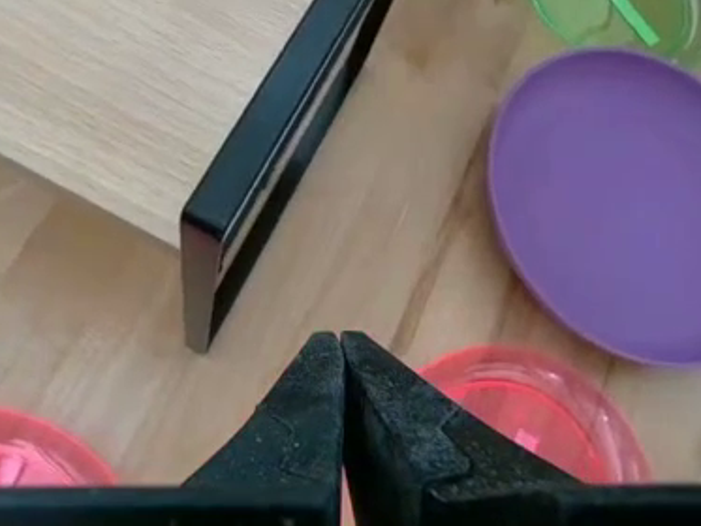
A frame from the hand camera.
real distance the point at column 228, row 316 to the point at column 440, row 446	244 millimeters
real distance the point at column 386, row 89 to the point at column 634, row 64	158 millimeters
real distance the point at column 121, row 406 to the point at column 14, row 64	167 millimeters
depth of the point at column 386, row 89	365 millimeters
